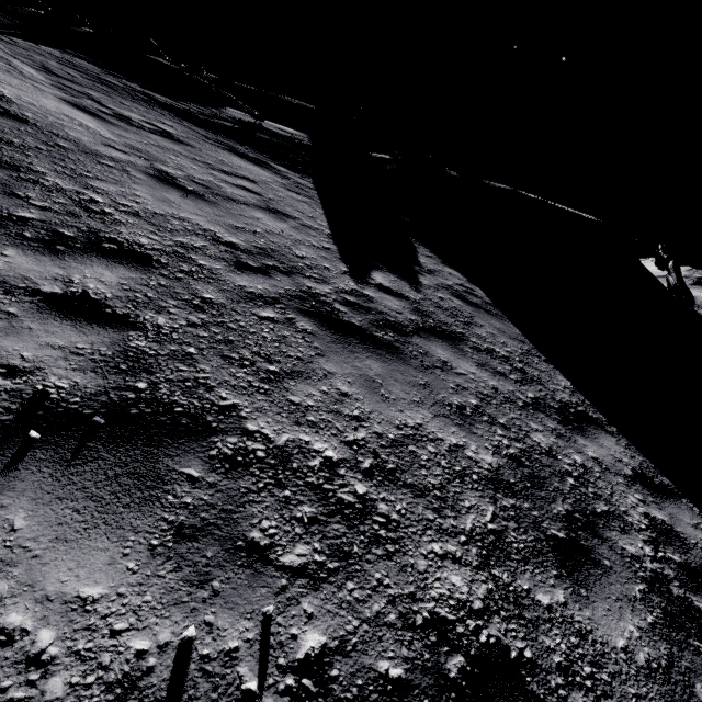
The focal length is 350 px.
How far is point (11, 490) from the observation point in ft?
4.92

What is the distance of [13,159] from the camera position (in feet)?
13.4

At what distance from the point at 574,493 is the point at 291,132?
2266 cm

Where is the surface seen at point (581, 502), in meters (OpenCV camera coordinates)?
(2.06, 1.36, 3.13)

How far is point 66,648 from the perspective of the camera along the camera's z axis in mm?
1201

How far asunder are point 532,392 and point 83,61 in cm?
2188

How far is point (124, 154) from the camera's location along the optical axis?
6020mm

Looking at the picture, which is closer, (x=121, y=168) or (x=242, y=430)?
(x=242, y=430)

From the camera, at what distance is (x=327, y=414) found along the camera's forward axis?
8.89 ft

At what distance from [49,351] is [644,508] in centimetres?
519

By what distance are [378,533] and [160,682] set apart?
1.17 meters

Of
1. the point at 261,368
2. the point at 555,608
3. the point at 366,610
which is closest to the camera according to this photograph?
the point at 366,610

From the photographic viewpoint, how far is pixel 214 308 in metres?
3.26

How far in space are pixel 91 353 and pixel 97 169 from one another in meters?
4.17

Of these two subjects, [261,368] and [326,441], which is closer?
[326,441]

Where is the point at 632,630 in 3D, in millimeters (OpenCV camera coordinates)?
(1786, 1772, 2229)

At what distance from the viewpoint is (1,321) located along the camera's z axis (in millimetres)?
2180

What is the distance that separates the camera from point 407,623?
172cm

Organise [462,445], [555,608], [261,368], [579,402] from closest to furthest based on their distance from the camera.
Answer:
[555,608] < [261,368] < [462,445] < [579,402]

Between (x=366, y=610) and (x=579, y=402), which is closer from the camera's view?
(x=366, y=610)

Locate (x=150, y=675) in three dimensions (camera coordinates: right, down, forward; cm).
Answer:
(-70, 114, 123)

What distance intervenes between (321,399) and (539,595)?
6.23ft

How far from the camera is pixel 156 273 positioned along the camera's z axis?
3.33m
